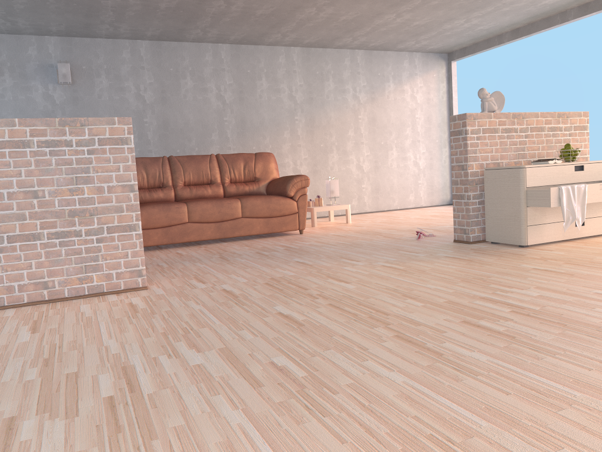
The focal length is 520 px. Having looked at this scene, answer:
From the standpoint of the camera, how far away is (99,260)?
3.12m

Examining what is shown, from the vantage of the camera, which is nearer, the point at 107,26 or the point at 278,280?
the point at 278,280

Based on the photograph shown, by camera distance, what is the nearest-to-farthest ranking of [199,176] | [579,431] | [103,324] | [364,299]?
1. [579,431]
2. [103,324]
3. [364,299]
4. [199,176]

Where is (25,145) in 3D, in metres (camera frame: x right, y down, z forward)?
(-1.54, -0.45, 2.92)

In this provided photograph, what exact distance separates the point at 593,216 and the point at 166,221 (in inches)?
149

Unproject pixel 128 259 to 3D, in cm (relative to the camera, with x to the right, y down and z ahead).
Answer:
(-105, 21, 319)

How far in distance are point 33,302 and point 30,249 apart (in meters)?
0.31

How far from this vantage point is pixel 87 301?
300 centimetres

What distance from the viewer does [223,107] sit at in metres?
7.06

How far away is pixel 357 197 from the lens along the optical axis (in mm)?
7989

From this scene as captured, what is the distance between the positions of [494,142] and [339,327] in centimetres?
278

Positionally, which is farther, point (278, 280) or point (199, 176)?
point (199, 176)

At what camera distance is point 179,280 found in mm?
3473

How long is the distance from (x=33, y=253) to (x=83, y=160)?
61 centimetres

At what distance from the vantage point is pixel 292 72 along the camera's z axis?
7439 mm

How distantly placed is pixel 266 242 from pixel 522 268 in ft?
8.86

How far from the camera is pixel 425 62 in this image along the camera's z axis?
8.34 metres

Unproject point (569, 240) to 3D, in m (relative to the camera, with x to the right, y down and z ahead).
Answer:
(2.13, 0.11, 4.13)

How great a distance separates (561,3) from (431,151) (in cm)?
290

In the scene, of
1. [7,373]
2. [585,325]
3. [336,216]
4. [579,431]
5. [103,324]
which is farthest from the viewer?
[336,216]

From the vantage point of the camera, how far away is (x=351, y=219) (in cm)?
716

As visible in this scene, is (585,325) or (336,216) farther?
(336,216)

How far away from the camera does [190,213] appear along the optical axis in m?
5.23
